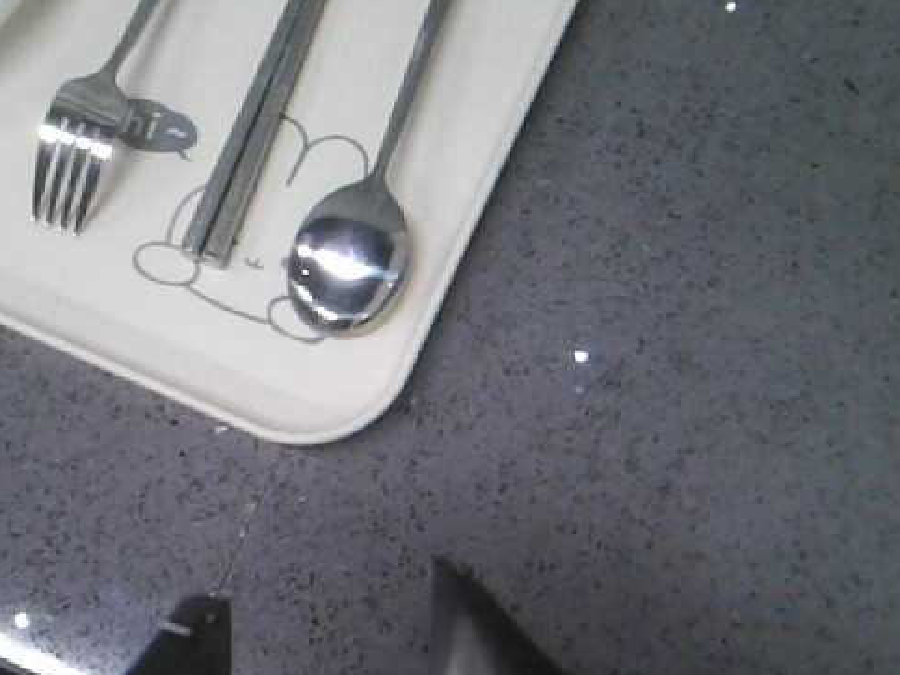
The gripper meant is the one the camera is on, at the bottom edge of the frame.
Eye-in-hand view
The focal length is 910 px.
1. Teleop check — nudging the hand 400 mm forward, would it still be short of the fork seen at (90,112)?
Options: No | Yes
No
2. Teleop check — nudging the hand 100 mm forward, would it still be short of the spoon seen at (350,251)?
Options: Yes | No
Yes
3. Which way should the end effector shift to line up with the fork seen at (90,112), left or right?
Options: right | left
left
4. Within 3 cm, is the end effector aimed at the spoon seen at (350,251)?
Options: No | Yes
Yes
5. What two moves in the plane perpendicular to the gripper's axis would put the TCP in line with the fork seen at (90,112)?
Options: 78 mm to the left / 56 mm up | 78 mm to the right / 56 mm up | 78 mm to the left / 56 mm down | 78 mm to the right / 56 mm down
78 mm to the left / 56 mm up
